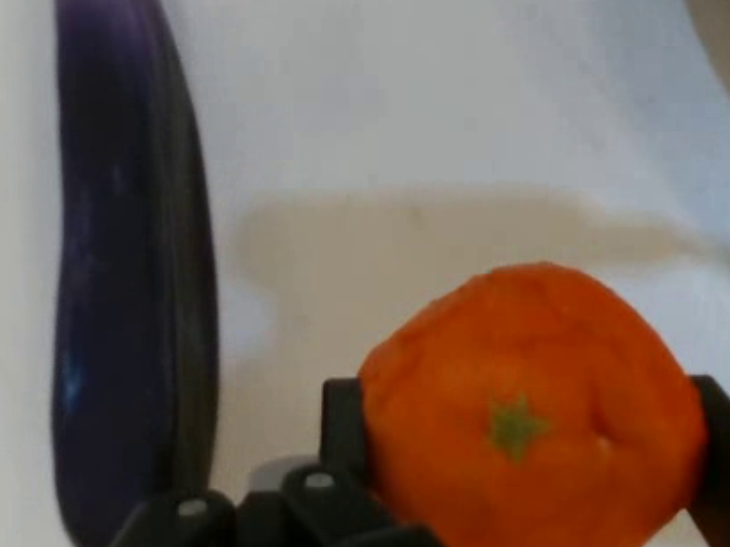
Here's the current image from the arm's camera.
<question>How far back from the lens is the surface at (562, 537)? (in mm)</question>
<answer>about 154 mm</answer>
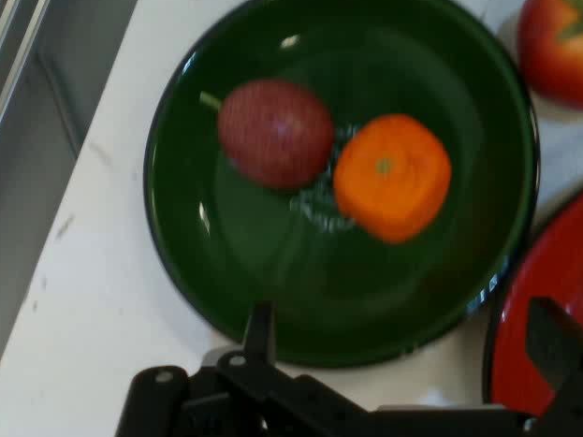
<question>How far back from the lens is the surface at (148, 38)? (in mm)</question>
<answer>about 394 mm</answer>
